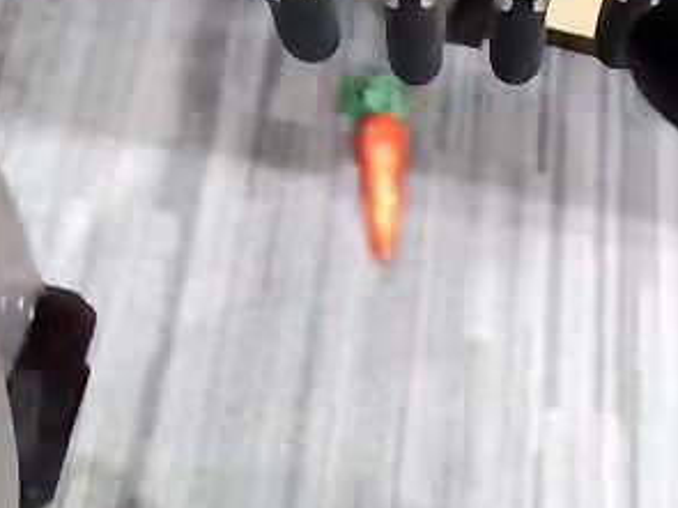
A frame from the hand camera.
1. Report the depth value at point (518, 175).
about 731mm
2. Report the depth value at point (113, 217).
about 666mm
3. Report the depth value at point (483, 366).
about 668mm
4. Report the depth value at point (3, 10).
about 699mm
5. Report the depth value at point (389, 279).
about 681mm
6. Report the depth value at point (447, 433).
about 647mm
